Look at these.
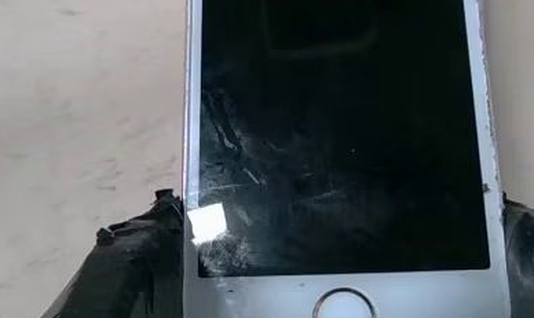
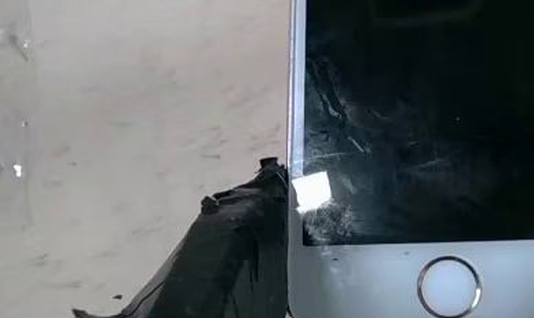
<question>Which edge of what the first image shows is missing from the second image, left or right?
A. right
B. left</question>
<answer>A</answer>
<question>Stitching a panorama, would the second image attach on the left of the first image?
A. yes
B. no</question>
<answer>A</answer>
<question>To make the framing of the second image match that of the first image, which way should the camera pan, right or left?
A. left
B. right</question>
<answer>B</answer>
